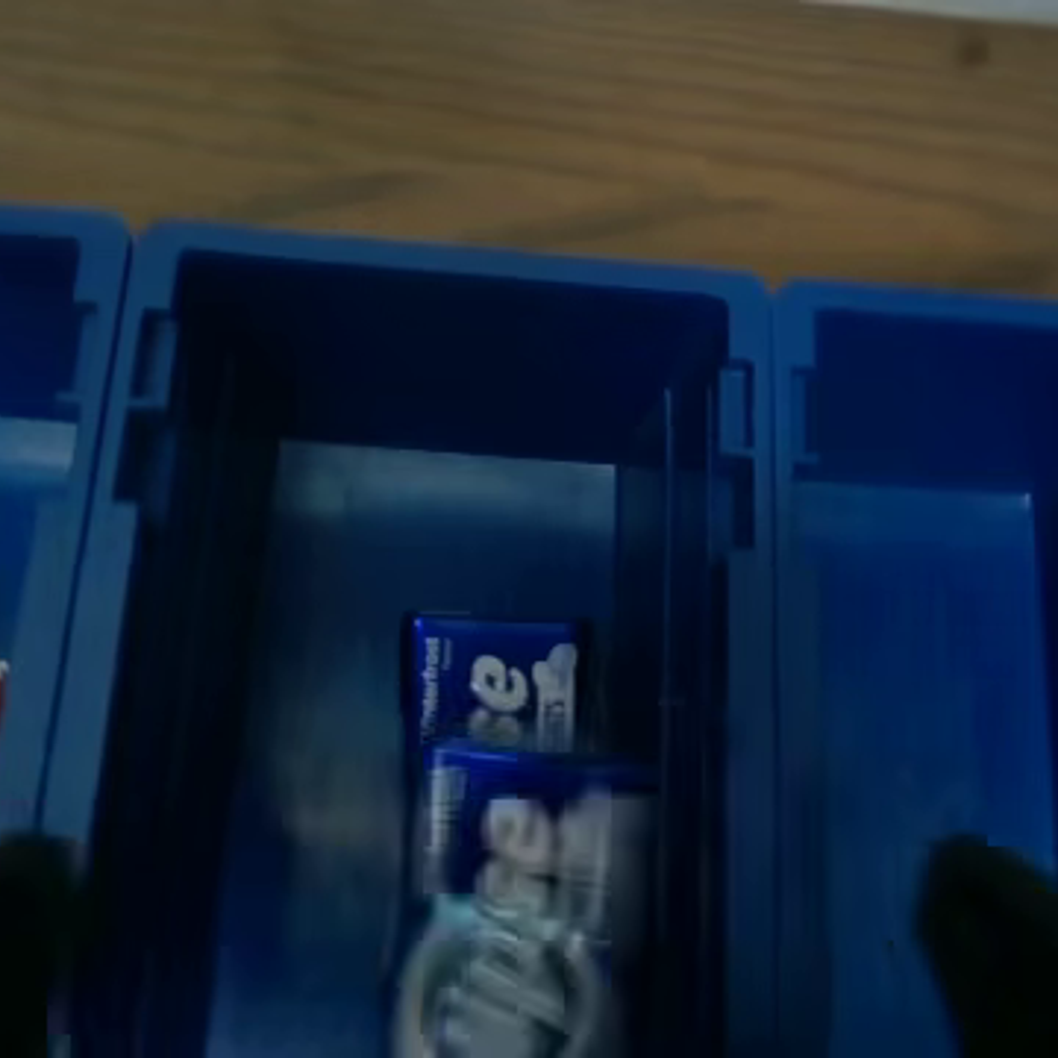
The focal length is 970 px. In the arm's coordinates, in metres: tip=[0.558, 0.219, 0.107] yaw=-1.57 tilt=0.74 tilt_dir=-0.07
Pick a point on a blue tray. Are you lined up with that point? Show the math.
Blue tray: pixel (136, 445)
Spot straight below the gripper: (485, 809)
Gap right in the image ≈ -0.056 m
Gap up in the image ≈ 0.052 m
Image right, in the arm's axes = (cos(yaw), sin(yaw)) = (cos(-1.57), sin(-1.57)) = (0.001, -1.000)
Image up, in the arm's axes = (-sin(yaw), cos(yaw)) = (1.000, 0.001)
Move = gap right * image right + gap up * image up = -0.056 * (0.001, -1.000) + 0.052 * (1.000, 0.001) = (0.052, 0.056) m
Target = tip + move = (0.558, 0.219) + (0.052, 0.056) = (0.610, 0.275) m
Length of the move = sqrt(0.052^2 + 0.056^2) = 0.076 m
Lined up (within 0.02 m)? 0.076 >= 0.02, so no
